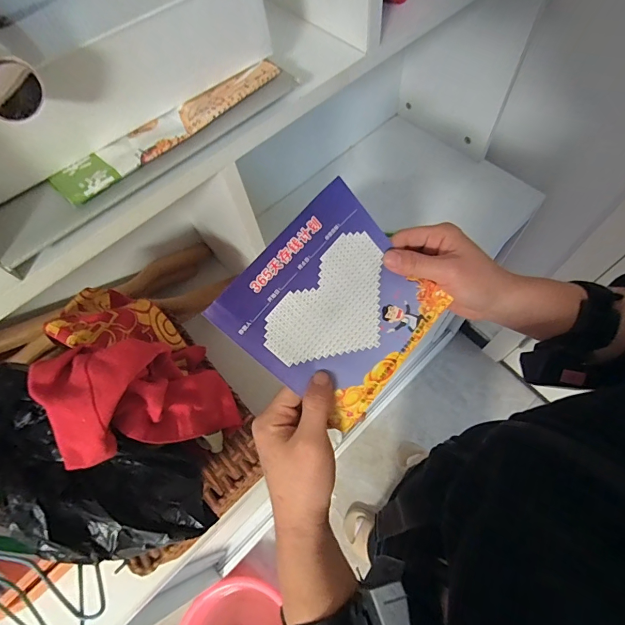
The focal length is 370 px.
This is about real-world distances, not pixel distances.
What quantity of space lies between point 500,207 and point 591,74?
275 millimetres

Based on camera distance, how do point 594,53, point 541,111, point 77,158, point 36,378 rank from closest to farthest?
point 77,158 → point 36,378 → point 594,53 → point 541,111

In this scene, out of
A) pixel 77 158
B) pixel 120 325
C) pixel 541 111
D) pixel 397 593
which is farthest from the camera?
pixel 541 111

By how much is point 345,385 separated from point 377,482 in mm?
1105

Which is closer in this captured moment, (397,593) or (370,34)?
(397,593)

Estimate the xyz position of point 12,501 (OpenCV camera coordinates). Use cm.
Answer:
(-24.5, 15.5, 31.9)

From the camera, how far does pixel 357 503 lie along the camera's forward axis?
1.205 m

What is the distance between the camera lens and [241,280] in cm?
27.0

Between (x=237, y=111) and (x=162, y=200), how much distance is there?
93 mm

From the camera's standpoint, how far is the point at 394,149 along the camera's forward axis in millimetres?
813

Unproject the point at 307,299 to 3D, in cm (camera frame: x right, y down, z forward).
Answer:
(-0.3, -1.0, 29.0)

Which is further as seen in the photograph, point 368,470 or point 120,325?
point 368,470

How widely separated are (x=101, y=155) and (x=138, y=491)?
11.87 inches

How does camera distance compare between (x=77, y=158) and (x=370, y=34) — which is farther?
(x=370, y=34)

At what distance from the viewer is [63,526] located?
357 millimetres

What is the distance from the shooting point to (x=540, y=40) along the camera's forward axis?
626 mm

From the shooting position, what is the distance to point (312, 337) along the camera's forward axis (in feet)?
0.967

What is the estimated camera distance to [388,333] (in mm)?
307

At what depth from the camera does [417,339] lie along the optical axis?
30.7 cm

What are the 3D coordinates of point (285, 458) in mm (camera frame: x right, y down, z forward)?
(-19, 105, 267)

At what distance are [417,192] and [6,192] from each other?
68.2cm

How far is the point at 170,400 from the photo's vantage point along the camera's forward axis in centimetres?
40.2

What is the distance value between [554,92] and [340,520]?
126.9 centimetres
